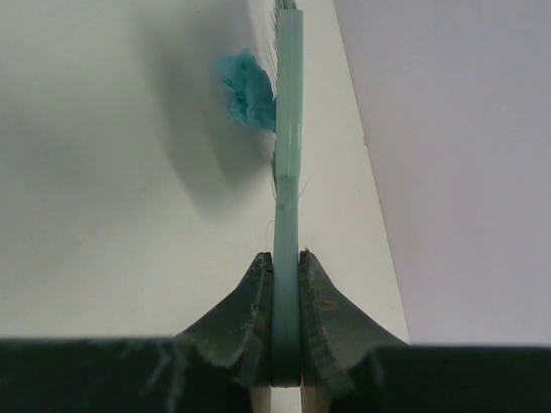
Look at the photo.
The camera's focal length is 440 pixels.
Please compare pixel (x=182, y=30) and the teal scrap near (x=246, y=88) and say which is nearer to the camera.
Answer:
pixel (x=182, y=30)
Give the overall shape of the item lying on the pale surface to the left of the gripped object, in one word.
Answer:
irregular
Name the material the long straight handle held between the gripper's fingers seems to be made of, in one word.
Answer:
plastic
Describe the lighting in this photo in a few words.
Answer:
dim, with soft shadows
